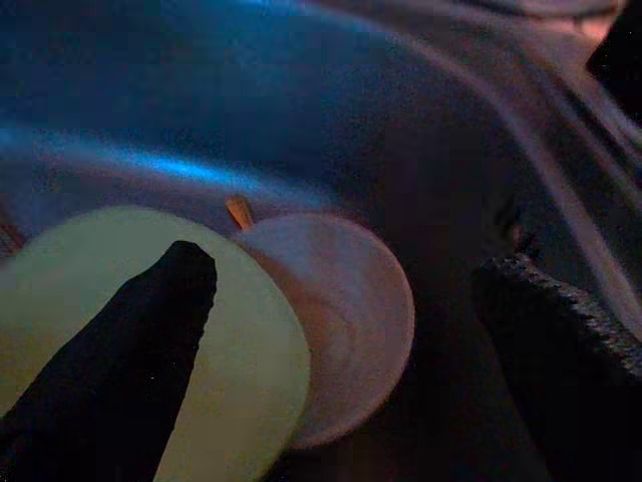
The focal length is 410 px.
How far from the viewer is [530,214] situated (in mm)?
192

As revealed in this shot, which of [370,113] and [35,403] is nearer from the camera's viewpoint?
[35,403]

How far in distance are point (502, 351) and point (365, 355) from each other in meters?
0.16

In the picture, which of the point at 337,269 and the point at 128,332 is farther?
the point at 337,269

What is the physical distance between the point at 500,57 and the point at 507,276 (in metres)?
0.24

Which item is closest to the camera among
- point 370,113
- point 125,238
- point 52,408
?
point 52,408

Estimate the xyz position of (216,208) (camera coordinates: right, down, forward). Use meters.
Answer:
(-0.087, -0.022, 0.349)

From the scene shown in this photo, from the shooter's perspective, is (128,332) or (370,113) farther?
(370,113)

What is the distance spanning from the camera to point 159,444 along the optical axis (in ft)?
0.23

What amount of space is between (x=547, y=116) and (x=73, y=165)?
1.168 feet

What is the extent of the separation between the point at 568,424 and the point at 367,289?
19.9cm

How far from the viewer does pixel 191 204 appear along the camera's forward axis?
34.7 centimetres

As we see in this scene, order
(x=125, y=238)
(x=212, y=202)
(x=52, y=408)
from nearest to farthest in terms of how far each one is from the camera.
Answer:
1. (x=52, y=408)
2. (x=125, y=238)
3. (x=212, y=202)

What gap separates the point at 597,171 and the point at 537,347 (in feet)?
0.54

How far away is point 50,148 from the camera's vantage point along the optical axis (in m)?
0.33

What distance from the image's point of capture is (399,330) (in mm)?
235

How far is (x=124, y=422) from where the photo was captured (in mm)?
61

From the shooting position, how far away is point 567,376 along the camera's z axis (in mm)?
67

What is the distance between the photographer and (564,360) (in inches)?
2.69

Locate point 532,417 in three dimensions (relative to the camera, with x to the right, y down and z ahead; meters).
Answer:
(0.041, 0.034, 0.074)

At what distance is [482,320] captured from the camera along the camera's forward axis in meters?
0.10

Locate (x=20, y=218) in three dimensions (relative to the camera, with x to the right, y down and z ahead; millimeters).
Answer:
(-230, -12, 311)

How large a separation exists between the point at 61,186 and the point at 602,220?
1.230ft
